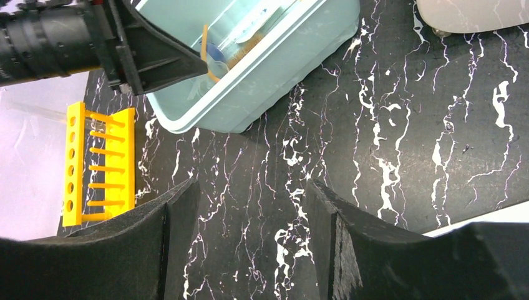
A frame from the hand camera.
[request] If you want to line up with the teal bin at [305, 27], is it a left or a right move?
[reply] right
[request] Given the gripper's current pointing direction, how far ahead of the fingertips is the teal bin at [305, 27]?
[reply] ~8.1 inches
